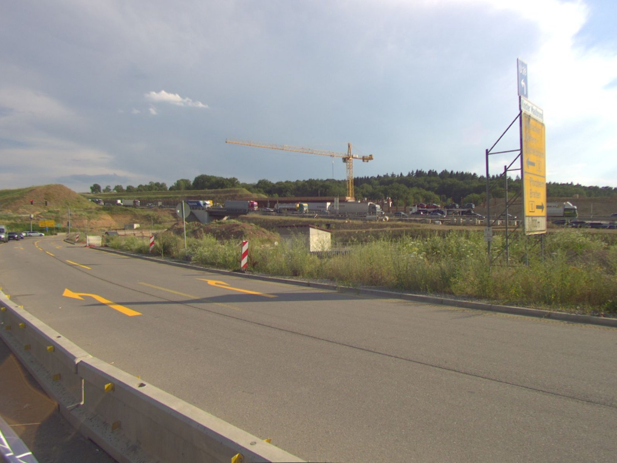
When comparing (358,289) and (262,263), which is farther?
(262,263)

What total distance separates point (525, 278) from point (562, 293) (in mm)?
1354

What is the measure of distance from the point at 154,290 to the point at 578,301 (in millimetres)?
10050

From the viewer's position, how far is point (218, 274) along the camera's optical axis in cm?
1477

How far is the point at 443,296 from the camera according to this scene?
889 centimetres

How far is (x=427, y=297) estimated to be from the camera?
28.5 ft

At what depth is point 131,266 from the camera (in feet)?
60.6

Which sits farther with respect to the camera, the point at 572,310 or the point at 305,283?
the point at 305,283

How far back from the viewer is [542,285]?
28.2 feet

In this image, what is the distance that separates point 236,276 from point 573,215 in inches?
3435

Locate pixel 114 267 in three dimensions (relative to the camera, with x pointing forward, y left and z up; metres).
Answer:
(17.65, 9.03, -1.66)

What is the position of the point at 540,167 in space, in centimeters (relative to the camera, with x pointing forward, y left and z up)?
(1063, -628, 169)

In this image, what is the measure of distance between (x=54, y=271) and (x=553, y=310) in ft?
57.6

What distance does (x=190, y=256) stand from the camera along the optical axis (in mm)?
19019

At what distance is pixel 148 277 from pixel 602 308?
12.8 metres

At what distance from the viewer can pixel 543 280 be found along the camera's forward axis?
873 centimetres

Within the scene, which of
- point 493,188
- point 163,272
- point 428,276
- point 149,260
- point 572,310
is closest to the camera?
point 572,310

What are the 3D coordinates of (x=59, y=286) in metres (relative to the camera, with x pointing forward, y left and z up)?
(11.24, 7.42, -1.60)

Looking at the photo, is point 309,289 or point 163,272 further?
point 163,272

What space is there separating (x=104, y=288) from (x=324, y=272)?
22.5ft

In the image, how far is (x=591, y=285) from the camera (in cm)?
820

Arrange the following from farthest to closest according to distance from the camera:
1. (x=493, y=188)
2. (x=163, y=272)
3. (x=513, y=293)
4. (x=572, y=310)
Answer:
(x=163, y=272), (x=493, y=188), (x=513, y=293), (x=572, y=310)

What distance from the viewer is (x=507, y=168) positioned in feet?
38.1
